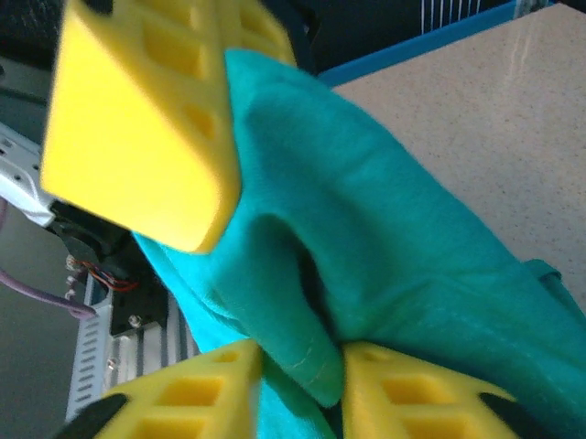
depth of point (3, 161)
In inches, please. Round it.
13
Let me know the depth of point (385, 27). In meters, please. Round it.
0.65
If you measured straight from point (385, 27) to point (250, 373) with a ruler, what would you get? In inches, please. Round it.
28
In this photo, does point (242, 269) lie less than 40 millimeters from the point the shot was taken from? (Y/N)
N
